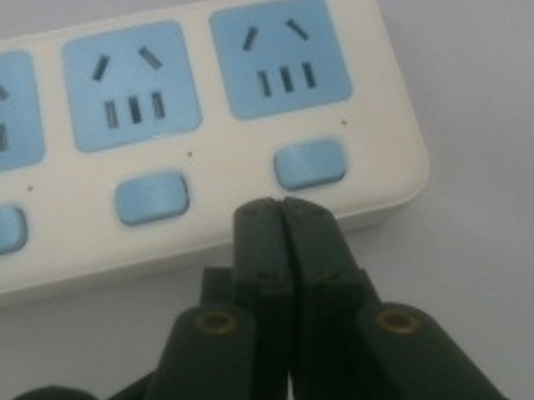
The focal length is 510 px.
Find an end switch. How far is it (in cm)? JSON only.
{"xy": [310, 162], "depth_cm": 13.4}
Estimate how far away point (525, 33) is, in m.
0.18
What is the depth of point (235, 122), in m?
0.14
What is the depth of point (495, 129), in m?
0.17
